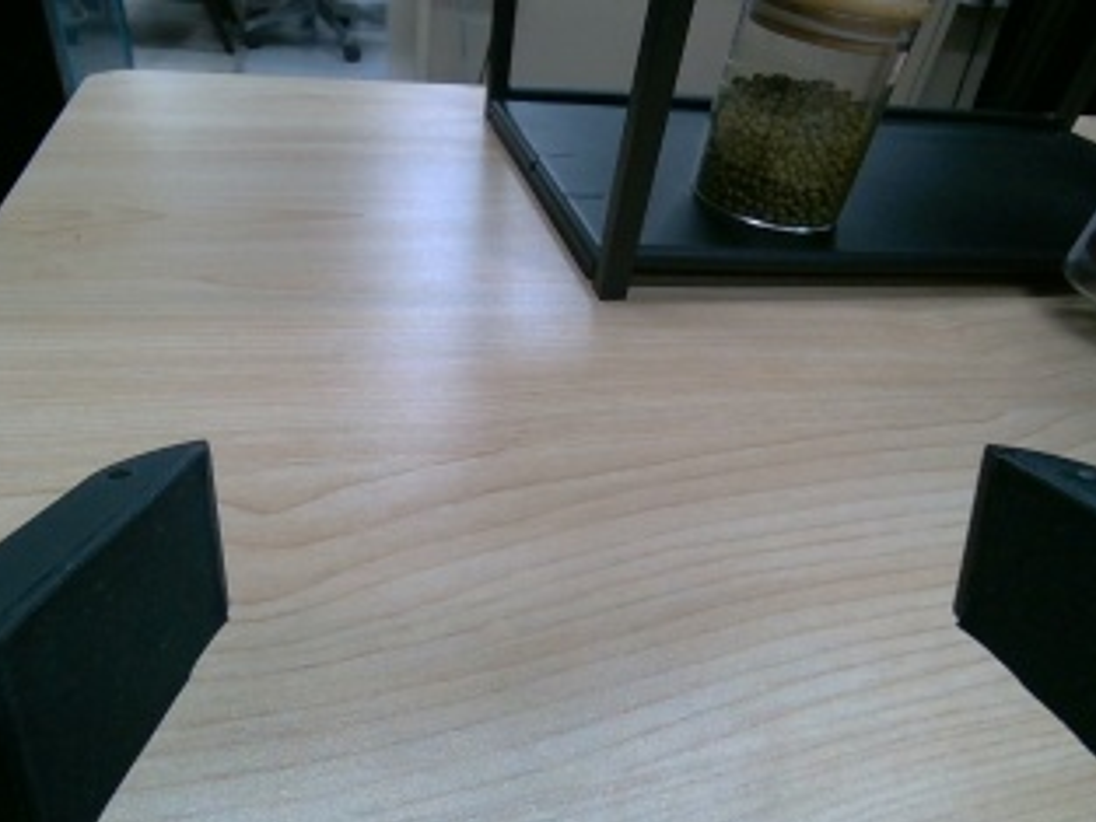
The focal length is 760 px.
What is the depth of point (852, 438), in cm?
21.6
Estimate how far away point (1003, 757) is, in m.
0.142
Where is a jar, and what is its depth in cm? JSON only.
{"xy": [821, 50], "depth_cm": 27.2}
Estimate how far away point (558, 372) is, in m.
0.226
